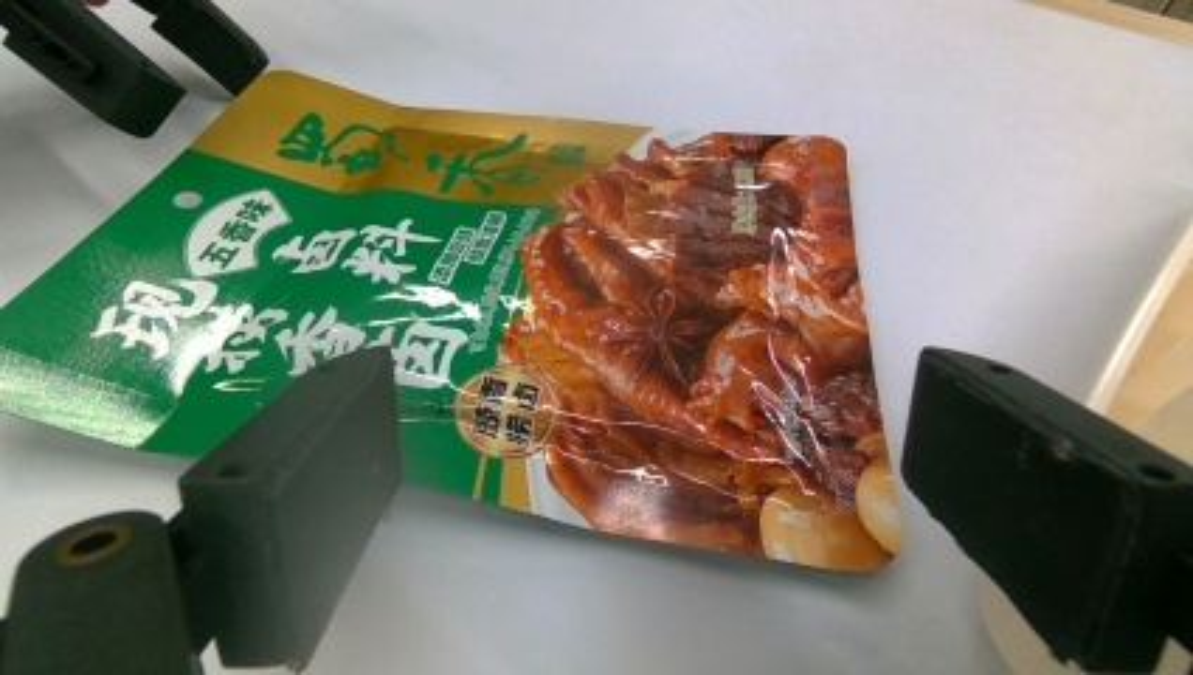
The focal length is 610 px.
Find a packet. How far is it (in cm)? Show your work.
Pixel: (595, 271)
Opposite edges: (93, 236), (871, 360)
Span in the image = √((871 - 93)² + (360 - 236)²) = 788 px
Physical span ≈ 22.5 cm
Depth = focal length × physical span / span in the image = 610 × 22.5 / 788 = 17.4 cm
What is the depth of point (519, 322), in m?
0.165
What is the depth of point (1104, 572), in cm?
6.4
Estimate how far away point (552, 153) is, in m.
0.225
